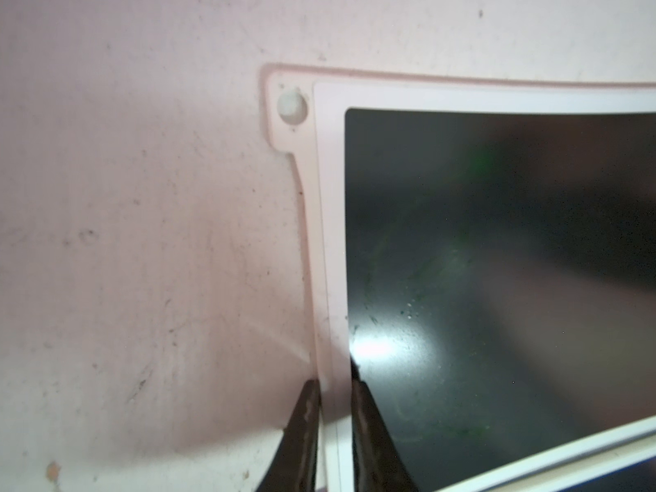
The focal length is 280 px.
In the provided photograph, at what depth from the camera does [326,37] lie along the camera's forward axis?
7.5 centimetres

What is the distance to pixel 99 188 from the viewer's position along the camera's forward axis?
2.85 inches

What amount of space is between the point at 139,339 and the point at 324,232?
6.2 cm

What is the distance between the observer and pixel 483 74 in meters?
0.086

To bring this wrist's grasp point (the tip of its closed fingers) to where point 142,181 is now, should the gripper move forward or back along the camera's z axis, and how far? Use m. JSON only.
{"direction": "back", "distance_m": 0.022}

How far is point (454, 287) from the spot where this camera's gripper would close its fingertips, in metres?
0.057

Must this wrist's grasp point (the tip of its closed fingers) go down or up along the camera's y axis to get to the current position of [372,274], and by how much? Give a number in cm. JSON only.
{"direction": "up", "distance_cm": 4.0}

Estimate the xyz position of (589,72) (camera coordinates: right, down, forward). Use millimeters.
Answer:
(92, -57, 94)

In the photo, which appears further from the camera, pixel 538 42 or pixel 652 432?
pixel 652 432

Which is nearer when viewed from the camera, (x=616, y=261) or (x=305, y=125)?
(x=305, y=125)

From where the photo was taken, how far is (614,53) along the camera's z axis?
0.095 meters

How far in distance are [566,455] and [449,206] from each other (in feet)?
0.448

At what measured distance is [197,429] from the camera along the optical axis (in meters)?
0.091

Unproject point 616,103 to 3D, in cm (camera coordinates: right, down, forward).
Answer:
(10.7, -5.0, 10.0)

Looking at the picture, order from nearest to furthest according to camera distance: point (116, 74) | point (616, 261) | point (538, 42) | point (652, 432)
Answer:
point (116, 74)
point (538, 42)
point (616, 261)
point (652, 432)

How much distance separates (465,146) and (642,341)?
0.418ft

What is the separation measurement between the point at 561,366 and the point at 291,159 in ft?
0.457

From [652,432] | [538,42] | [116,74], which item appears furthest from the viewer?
[652,432]

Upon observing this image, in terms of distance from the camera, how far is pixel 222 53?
72 millimetres

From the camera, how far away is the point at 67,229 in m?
0.073

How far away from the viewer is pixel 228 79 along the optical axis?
73mm

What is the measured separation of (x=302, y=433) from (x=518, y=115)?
0.113 m

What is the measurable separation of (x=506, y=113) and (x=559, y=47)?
28 mm

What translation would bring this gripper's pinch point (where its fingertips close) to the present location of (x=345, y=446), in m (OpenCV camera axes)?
(0.005, 0.020, 0.006)

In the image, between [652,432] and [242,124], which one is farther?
[652,432]

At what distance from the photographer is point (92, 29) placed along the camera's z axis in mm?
65

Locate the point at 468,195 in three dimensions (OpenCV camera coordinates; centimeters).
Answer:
(4.8, -1.6, 9.3)
